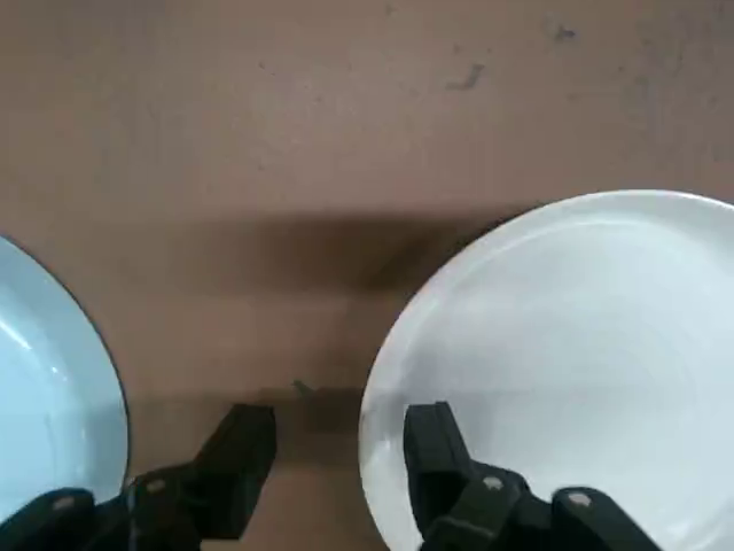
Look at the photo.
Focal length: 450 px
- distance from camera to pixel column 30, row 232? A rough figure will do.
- Roughly 17 centimeters from the viewpoint.
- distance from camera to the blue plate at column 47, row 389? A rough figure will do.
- Roughly 16 centimeters from the viewpoint.
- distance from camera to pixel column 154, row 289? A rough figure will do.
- Roughly 17 centimeters from the viewpoint.
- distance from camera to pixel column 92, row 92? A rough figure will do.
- Roughly 16 centimeters from the viewpoint.
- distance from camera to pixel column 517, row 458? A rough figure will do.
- Roughly 18 centimeters from the viewpoint.
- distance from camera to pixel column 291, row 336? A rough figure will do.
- Roughly 18 centimeters from the viewpoint.
